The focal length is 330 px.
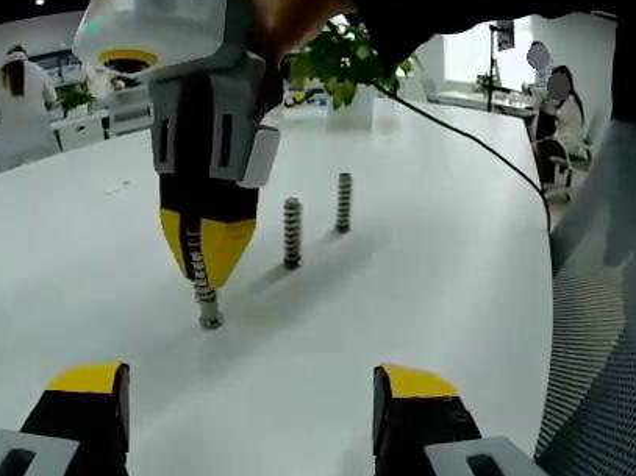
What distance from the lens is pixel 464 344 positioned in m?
0.20

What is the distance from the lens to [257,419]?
5.92 inches

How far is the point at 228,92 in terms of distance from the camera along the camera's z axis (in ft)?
0.48

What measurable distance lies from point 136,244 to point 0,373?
198 mm

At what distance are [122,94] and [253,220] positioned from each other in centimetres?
308.0

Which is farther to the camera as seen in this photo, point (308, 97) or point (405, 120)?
point (308, 97)

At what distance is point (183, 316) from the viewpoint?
8.52 inches

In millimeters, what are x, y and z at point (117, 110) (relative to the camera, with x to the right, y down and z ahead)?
(-1762, -1150, 2402)

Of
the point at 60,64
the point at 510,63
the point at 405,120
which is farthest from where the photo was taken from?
the point at 60,64

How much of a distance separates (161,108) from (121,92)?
302.3 centimetres

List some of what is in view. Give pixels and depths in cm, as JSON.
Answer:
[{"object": "short metal pin", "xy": [211, 316], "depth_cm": 20.4}]

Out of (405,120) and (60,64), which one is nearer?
(405,120)

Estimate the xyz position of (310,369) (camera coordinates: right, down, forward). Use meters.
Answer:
(-0.002, 0.077, 0.183)

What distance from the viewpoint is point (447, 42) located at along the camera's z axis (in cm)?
412.5

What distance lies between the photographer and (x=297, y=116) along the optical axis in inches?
43.83

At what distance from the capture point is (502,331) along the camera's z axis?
0.20m

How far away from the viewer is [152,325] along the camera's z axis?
0.20 metres

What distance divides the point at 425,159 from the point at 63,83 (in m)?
5.37
